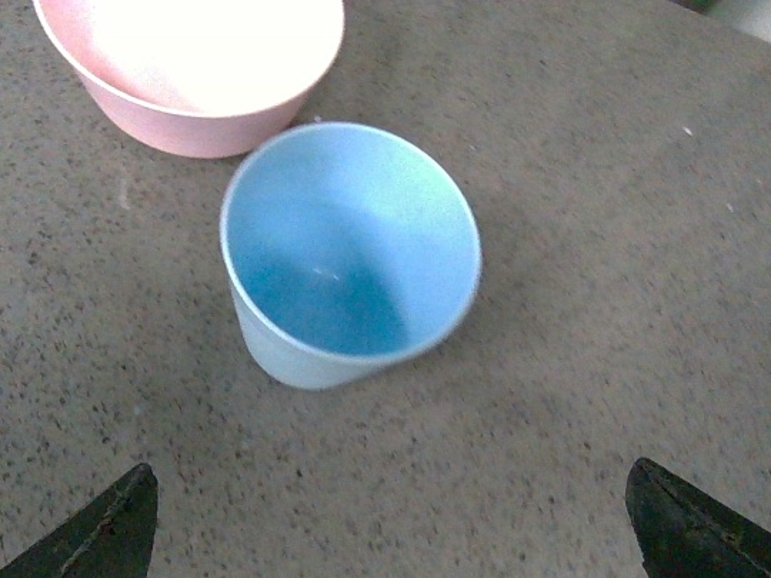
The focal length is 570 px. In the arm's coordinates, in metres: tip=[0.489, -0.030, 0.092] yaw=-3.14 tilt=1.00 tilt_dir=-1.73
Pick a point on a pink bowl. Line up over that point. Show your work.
Pink bowl: at (189, 64)
Spot straight below the gripper: (278, 553)
Gap right in the picture ≈ -0.061 m
Gap up in the picture ≈ 0.208 m
Picture right, in the arm's axes = (cos(yaw), sin(yaw)) = (cos(-3.14), sin(-3.14)) = (-1.000, -0.002)
Picture up, in the arm's axes = (-sin(yaw), cos(yaw)) = (0.002, -1.000)
Move = gap right · picture right + gap up · picture up = -0.061 · (-1.000, -0.002) + 0.208 · (0.002, -1.000) = (0.061, -0.208) m
New position = tip + move = (0.489, -0.030) + (0.061, -0.208) = (0.550, -0.238) m
Length of the move = √(0.061² + (-0.208)²) = 0.217 m
Already lined up (within 0.02 m)? 0.217 ≥ 0.02, so no
